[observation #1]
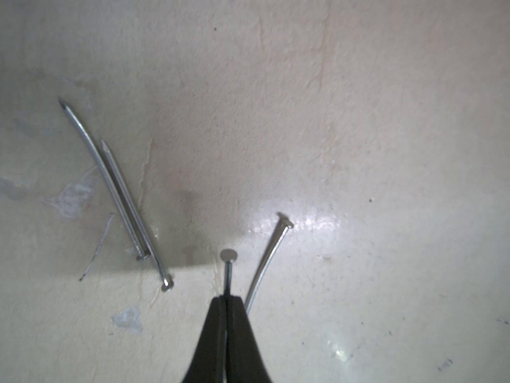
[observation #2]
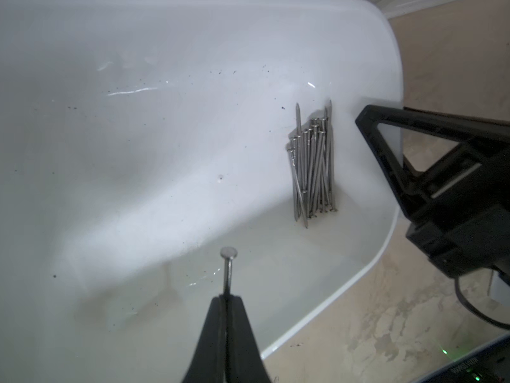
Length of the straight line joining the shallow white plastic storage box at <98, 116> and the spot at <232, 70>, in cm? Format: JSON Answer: {"result_cm": 11.1}
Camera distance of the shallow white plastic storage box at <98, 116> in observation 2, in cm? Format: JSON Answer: {"result_cm": 15.1}
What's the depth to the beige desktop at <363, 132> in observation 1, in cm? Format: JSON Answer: {"result_cm": 10.7}
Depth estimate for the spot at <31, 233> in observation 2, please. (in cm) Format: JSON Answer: {"result_cm": 15.2}
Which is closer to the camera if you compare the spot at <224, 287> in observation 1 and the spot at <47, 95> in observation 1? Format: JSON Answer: {"result": "spot at <47, 95> in observation 1"}
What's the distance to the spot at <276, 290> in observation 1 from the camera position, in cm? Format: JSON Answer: {"result_cm": 12.4}
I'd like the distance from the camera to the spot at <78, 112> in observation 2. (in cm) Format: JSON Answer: {"result_cm": 14.6}
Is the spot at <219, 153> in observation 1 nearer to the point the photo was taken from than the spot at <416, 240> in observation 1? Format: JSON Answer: {"result": true}
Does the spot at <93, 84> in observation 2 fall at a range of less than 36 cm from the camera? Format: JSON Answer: {"result": true}
